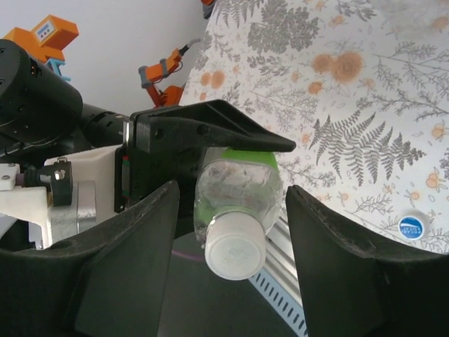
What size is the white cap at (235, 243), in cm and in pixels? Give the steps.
True size: about 3.5 cm
Opposite edges: (235, 211), (235, 279)
Size in the image = 279 - 211 = 68 px
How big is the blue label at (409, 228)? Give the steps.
True size: about 2.5 cm
Opposite edges: (403, 235), (418, 220)
Size in the image = sqrt((418 - 403)^2 + (235 - 220)^2) = 21 px
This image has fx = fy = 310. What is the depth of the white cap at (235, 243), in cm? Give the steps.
Distance from the camera = focal length * true size / size in the image = 310 * 3.5 / 68 = 16.0 cm
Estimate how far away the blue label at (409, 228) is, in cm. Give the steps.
Distance from the camera = focal length * true size / size in the image = 310 * 2.5 / 21 = 36.9 cm
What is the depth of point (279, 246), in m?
0.501
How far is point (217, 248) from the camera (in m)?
0.156
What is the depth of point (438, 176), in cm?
35.4
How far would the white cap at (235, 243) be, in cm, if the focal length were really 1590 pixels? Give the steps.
Distance from the camera = focal length * true size / size in the image = 1590 * 3.5 / 68 = 81.8 cm
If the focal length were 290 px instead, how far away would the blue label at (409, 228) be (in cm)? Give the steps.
Distance from the camera = focal length * true size / size in the image = 290 * 2.5 / 21 = 34.5 cm
